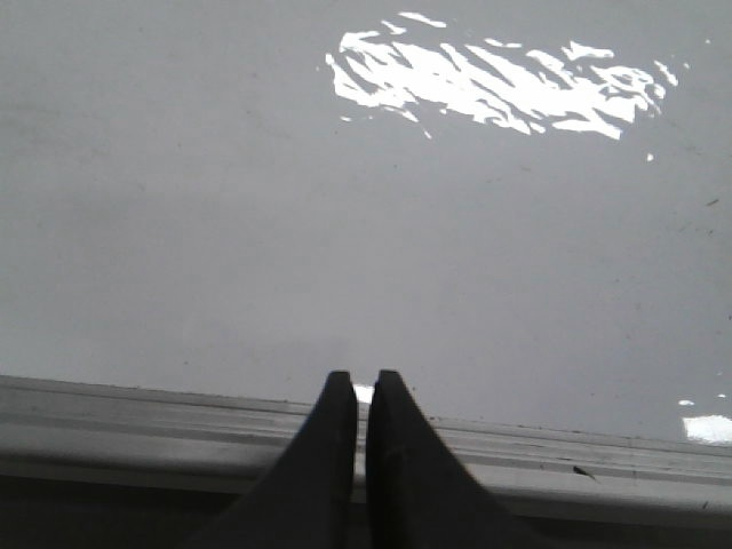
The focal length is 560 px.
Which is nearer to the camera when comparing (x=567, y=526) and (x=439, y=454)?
(x=439, y=454)

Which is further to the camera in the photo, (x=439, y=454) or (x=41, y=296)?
(x=41, y=296)

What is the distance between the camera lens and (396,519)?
68 millimetres

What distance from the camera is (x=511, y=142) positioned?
7.06 inches

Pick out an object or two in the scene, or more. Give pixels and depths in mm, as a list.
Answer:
- rail (137, 416): 147 mm

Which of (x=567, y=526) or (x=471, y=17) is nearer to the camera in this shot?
(x=567, y=526)

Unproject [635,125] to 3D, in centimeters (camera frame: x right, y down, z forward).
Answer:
(8.8, -4.1, 18.6)

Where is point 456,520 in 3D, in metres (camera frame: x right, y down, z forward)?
(0.011, 0.031, 0.067)

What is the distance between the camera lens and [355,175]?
171 millimetres

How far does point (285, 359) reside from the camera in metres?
0.162

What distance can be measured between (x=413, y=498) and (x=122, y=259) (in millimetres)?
119

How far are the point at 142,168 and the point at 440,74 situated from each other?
9.5 cm

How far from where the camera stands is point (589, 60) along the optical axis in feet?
0.610

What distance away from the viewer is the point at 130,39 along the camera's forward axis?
0.549 feet

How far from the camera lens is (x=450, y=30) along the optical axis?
0.180 m

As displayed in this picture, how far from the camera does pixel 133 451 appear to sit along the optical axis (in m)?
0.141

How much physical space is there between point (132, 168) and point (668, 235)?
0.167m

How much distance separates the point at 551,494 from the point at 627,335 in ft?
0.178
